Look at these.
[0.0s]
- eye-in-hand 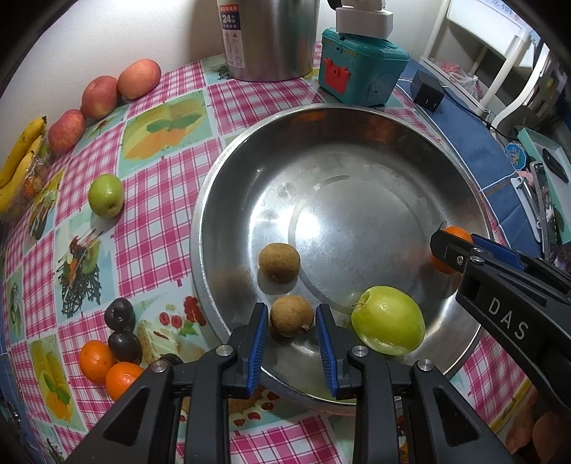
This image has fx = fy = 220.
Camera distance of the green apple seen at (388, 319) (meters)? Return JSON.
{"value_m": 0.108}
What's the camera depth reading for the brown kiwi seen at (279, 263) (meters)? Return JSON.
{"value_m": 0.130}
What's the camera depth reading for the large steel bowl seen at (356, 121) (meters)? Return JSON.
{"value_m": 0.165}
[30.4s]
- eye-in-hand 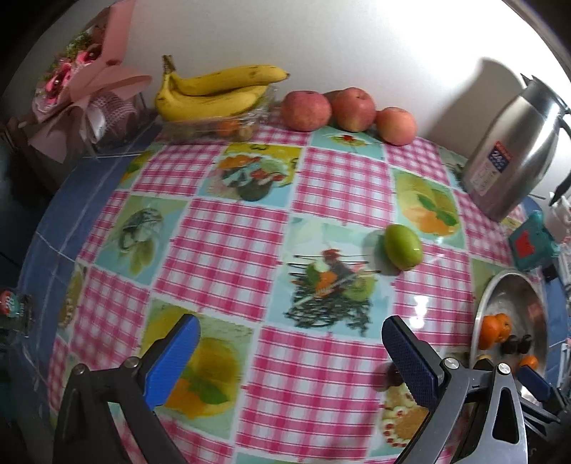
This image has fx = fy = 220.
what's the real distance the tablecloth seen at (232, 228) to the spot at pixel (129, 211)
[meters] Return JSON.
{"value_m": 0.167}
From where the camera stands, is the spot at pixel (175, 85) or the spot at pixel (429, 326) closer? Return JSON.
{"value": "spot at pixel (429, 326)"}
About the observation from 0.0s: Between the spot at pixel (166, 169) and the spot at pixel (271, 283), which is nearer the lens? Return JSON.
{"value": "spot at pixel (271, 283)"}
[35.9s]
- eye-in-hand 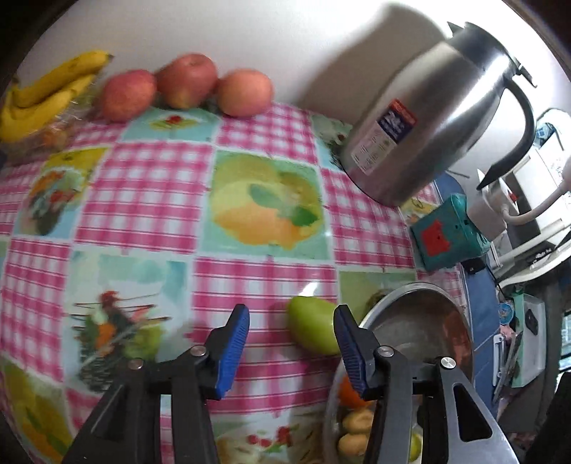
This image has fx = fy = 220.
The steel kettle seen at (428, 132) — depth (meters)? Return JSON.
{"value_m": 0.163}
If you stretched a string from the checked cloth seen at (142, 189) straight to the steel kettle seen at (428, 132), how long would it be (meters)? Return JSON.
{"value_m": 0.279}
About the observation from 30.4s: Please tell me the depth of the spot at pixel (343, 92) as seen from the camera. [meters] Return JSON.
{"value_m": 0.278}
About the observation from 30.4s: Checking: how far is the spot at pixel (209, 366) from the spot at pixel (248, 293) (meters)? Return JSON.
{"value_m": 0.080}
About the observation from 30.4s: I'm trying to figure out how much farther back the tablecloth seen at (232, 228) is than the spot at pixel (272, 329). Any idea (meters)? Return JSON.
{"value_m": 0.044}
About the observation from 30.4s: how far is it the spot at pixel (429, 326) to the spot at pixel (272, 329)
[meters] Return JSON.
{"value_m": 0.162}
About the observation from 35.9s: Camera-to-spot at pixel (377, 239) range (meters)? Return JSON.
{"value_m": 0.232}
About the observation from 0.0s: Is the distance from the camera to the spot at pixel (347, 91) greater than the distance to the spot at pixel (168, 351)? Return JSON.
{"value": true}
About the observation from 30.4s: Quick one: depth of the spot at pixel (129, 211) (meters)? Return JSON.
{"value_m": 0.245}
